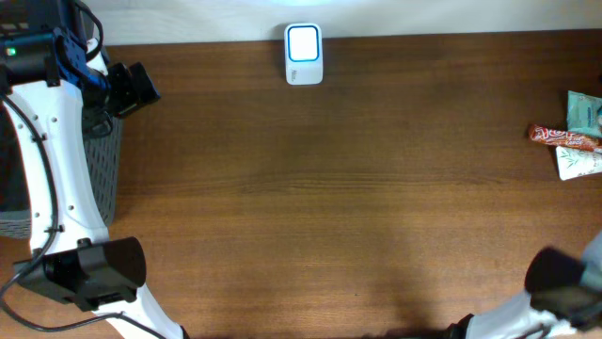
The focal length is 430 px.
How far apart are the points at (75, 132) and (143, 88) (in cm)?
19.2
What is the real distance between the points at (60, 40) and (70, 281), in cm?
26.7
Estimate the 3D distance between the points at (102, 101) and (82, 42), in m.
0.079
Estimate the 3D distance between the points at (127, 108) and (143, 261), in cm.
23.0
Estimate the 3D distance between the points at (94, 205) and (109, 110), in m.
0.192
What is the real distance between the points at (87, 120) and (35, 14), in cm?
16.0
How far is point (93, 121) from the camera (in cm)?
62.4
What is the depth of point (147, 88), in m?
0.646
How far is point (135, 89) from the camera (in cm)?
62.6
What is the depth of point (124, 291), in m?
0.506
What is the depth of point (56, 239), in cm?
43.4
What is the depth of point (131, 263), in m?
0.498
